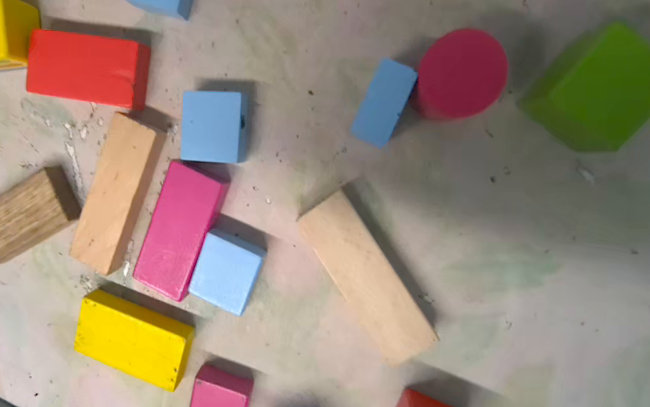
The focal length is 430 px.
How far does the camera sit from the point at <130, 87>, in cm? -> Approximately 19.3 centimeters
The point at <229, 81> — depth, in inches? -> Approximately 8.1 inches
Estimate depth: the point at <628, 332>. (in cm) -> Approximately 21.7 centimeters
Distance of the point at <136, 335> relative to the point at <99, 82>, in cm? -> Approximately 11.9 centimeters
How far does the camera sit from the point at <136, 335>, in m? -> Approximately 0.206 meters
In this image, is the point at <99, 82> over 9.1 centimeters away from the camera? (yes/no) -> Yes
